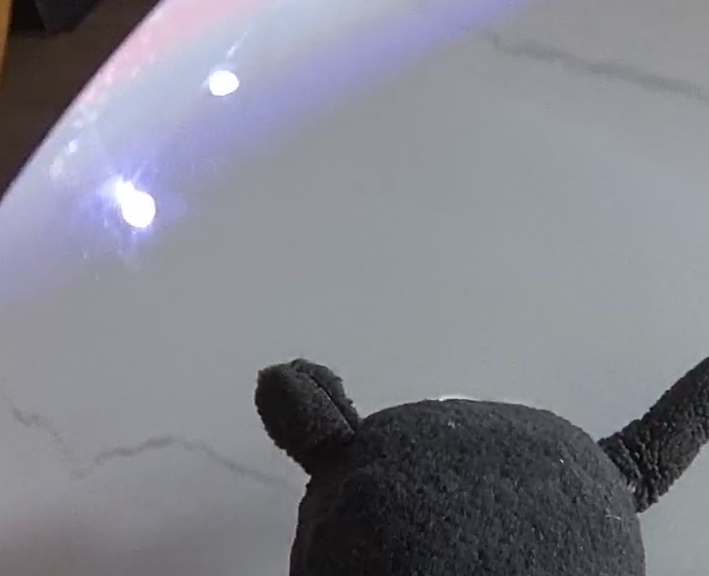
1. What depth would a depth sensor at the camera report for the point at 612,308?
approximately 23.6cm
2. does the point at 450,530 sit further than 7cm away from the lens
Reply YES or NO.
YES
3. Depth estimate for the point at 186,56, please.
approximately 34.4cm
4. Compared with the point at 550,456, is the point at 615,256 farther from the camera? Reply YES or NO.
YES
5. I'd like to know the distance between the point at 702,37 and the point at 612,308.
approximately 18.0cm
